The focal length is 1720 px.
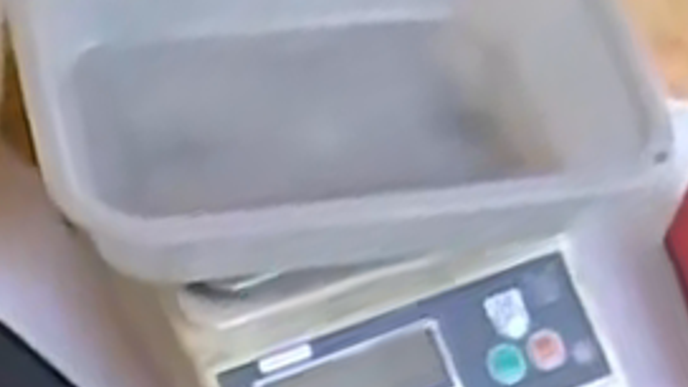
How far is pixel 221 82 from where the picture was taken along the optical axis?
85.0 cm

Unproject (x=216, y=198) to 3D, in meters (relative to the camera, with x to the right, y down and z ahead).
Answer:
(-0.062, 0.002, 0.828)

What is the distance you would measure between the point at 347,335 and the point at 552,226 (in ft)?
0.38

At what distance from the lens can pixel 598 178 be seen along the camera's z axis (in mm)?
805

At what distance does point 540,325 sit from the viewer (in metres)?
0.83

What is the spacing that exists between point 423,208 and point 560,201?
67mm

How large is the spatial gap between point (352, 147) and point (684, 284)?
0.625 feet

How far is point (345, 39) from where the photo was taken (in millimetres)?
866

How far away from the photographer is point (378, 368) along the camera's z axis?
0.79 meters

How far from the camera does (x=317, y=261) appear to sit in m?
0.78

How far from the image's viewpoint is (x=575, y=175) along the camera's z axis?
0.81 m

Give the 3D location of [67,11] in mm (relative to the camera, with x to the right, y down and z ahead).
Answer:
(-137, -90, 853)

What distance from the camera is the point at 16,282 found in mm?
841

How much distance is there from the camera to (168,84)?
83.8 centimetres

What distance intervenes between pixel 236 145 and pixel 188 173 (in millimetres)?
29

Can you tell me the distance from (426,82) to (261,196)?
0.11 metres

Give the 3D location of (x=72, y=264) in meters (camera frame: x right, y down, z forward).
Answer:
(-0.134, 0.035, 0.843)
